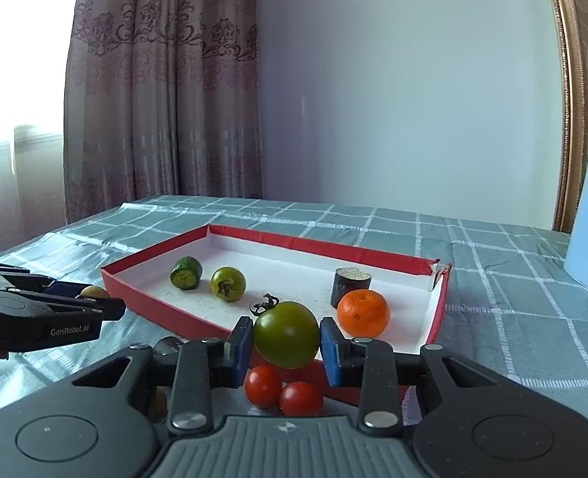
For this image, is the spot at (432, 320) less than 20 cm away from the camera?
[A] No
[B] Yes
Answer: A
For this image, is the spot at (557, 175) less than 40 cm away from the camera?
[A] No
[B] Yes
Answer: A
For this image, is the spot at (471, 459) less than 2 cm away from the camera?
[A] Yes
[B] No
Answer: B
For this image, is the spot at (372, 332) less than 10 cm away from the camera?
[A] Yes
[B] No
Answer: B
For this image, is the spot at (107, 122) less than 200 cm away from the camera?
[A] No
[B] Yes
Answer: B
For this image, is the spot at (500, 288) less than 70 cm away from the camera?
[A] Yes
[B] No
Answer: A
please estimate depth for the spot at (512, 471)
[A] 12.3 cm
[B] 1.9 cm
[C] 3.5 cm
[D] 6.5 cm
Answer: C
What's the distance between the spot at (557, 175) and the spot at (107, 122)?
[A] 87.8 cm
[B] 30.9 cm
[C] 148.0 cm
[D] 52.1 cm
Answer: C
